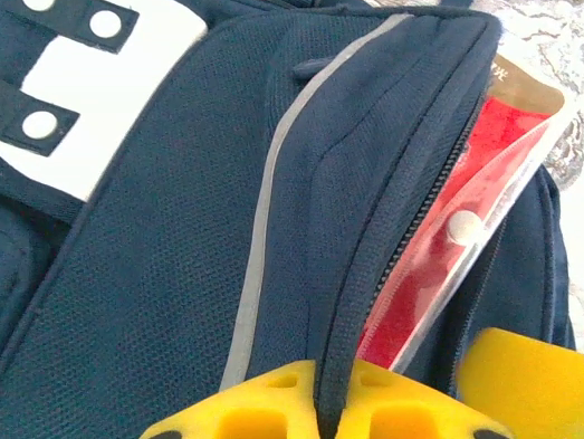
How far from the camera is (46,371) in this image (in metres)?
0.147

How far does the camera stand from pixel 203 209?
0.163 metres

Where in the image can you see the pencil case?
(480, 220)

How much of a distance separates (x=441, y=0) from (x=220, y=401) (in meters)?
0.387

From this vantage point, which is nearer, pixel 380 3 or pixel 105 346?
pixel 105 346

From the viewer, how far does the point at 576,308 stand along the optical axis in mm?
325

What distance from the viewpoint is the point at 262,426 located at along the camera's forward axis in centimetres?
7.1

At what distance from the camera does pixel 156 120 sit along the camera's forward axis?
0.595ft

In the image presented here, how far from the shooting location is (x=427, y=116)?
0.284 feet

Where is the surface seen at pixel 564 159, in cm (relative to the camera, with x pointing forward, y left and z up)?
(35.4, -22.8, 5.0)

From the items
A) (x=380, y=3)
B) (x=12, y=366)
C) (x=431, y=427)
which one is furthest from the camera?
(x=380, y=3)

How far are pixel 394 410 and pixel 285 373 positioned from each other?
0.022 m

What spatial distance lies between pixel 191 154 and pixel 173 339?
0.070 metres

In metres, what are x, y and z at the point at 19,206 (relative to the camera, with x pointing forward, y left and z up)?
(0.180, 0.110, 0.005)

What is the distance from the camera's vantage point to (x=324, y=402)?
6.9cm

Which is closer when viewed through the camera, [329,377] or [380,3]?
[329,377]

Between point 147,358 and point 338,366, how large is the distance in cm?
9.6

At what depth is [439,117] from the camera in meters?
0.085
